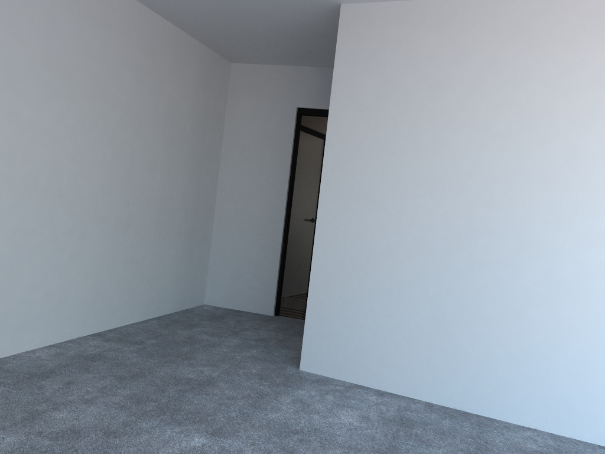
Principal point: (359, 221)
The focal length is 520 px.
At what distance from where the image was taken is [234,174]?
531 centimetres

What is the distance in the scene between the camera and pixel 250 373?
11.0ft

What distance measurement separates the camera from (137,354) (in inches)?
137

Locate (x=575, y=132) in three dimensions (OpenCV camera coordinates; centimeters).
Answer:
(122, -50, 293)

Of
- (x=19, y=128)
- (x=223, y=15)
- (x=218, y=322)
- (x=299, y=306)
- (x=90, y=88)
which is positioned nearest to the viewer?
(x=19, y=128)

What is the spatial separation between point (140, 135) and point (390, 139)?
2.08 meters

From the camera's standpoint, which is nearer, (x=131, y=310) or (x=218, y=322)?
(x=131, y=310)

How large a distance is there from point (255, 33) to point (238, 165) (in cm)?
144

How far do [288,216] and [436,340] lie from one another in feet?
8.07

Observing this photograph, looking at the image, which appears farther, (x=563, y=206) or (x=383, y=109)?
(x=383, y=109)

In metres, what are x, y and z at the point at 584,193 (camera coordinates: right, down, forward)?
(1.26, -0.16, 2.90)

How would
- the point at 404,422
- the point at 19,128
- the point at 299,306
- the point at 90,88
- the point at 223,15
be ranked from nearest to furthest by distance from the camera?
1. the point at 404,422
2. the point at 19,128
3. the point at 90,88
4. the point at 223,15
5. the point at 299,306

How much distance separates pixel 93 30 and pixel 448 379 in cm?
327

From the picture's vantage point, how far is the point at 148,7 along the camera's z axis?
4007 mm

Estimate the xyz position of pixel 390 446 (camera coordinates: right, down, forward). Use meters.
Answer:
(0.15, 1.09, 2.51)

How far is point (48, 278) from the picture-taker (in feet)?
11.1

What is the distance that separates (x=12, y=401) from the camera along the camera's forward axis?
2524 mm

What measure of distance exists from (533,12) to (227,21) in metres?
2.36

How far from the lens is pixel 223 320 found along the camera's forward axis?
474cm

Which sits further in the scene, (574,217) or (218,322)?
(218,322)

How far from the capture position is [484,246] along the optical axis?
3102 millimetres

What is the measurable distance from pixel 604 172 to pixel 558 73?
0.62m

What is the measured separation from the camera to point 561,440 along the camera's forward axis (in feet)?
9.29
